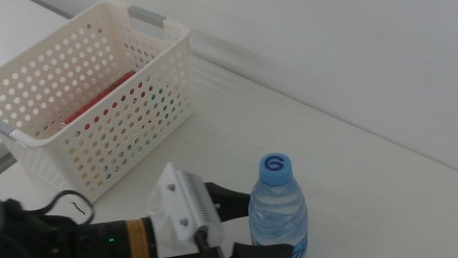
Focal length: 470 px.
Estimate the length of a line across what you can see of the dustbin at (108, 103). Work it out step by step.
True size ≈ 21.3 cm
Opposite edges: (48, 36), (150, 150)
Size in pixels = √((150 - 48)² + (150 - 36)²) = 153 px
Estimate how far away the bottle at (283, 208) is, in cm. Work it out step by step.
True size ≈ 6.0 cm
Opposite edges: (248, 208), (306, 208)
Size in pixels = 306 - 248 = 58 px
Depth = focal length × true size / size in pixels = 470 × 6.0 / 58 = 48.6 cm
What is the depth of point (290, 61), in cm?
70.7
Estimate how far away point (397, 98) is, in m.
0.623
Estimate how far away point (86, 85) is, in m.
0.753
